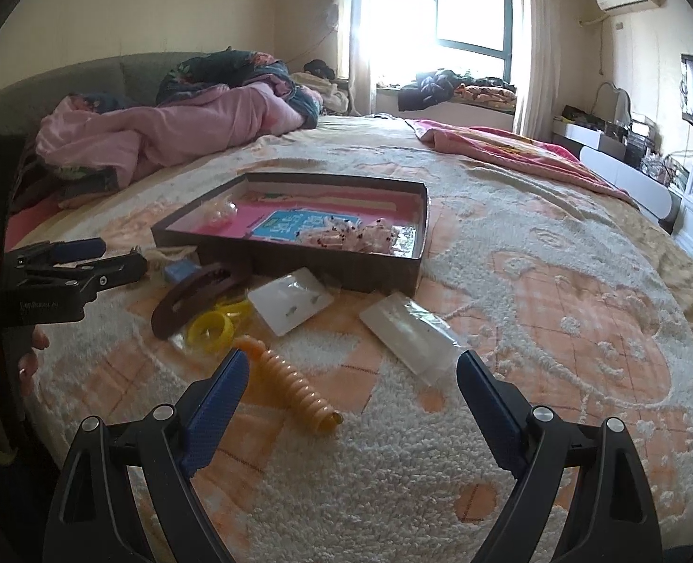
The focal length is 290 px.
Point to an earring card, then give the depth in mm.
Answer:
[292, 305], 215 mm

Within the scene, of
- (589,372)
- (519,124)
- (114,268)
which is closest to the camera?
(114,268)

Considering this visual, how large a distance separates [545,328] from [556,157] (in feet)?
4.014

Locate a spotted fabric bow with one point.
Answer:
[359,238]

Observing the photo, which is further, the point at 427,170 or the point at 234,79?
the point at 234,79

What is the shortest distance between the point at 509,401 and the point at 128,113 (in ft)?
3.312

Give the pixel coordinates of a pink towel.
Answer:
[496, 148]

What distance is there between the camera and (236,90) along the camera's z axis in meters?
0.787

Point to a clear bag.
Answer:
(412,333)

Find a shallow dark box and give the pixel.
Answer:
[290,261]

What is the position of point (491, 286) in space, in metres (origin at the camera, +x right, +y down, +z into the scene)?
(0.140, 0.006, 0.256)

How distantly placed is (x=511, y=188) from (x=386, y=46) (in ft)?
9.899

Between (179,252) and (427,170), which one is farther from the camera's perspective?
(427,170)

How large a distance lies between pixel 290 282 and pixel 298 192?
271 millimetres

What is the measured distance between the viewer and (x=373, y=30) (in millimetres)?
1903

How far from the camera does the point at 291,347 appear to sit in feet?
0.633

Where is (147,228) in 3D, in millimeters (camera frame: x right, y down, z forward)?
(-318, -82, 378)

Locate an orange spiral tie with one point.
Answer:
[293,384]

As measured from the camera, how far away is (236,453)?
13.1 centimetres

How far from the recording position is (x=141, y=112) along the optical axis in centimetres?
58.0

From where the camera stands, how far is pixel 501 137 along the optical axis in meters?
1.139

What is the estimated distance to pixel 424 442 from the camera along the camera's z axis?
135 millimetres

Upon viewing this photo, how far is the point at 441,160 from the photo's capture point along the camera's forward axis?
647mm
